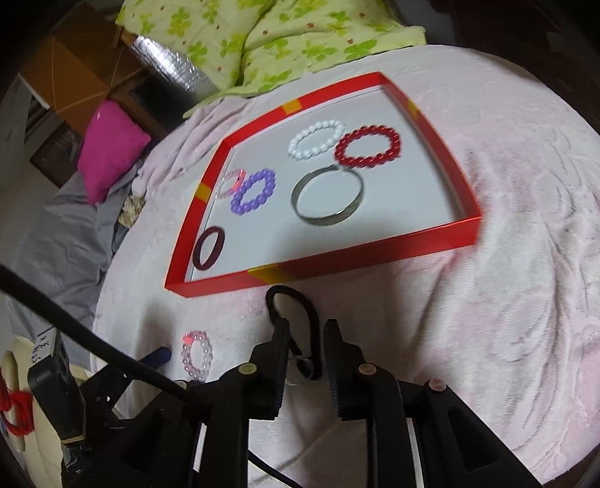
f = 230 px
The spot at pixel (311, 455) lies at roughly 11.1 cm from the camera.
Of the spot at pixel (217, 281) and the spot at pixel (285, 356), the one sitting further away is the spot at pixel (217, 281).
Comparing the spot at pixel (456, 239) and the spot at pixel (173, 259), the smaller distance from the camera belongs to the spot at pixel (456, 239).
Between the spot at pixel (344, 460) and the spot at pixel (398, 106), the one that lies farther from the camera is the spot at pixel (398, 106).
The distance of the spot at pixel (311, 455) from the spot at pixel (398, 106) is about 33.5 cm.
